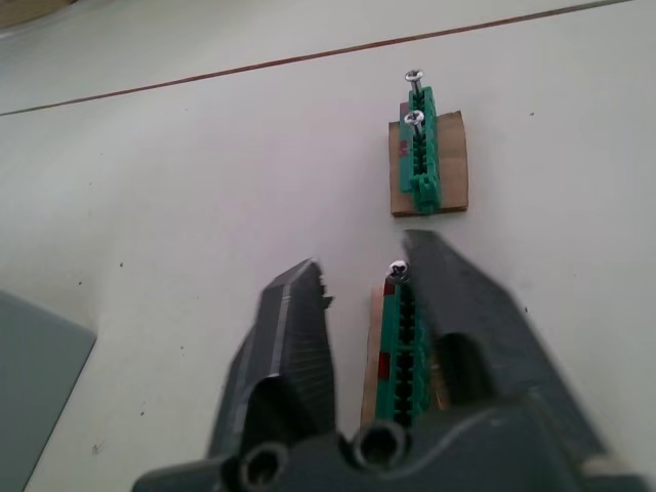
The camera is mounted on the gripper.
quick q: point 591,395 farther from cam than point 462,215?
A) No
B) Yes
Answer: A) No
What's the camera depth reading for the green screw strip seen at 400,347?
A) 8 in
B) 15 in
C) 4 in
Answer: C) 4 in
point 159,473 vs point 474,187, which is further away
A) point 474,187
B) point 159,473
Answer: A) point 474,187
what is distance of point 410,24 to the camera
A) 15 in
B) 71 in
C) 7 in
D) 33 in
Answer: C) 7 in
Is point 536,291 nearer to the camera than point 151,295, or the other way round?
A) point 151,295
B) point 536,291
Answer: B) point 536,291
Not the pixel distance, the real one: how far is point 474,187 from the green screw strip seen at 400,347?
Answer: 2 in
Could you tell me how far apart point 410,24 and point 151,295 really are?
A) 3 in
B) 6 in
Answer: B) 6 in
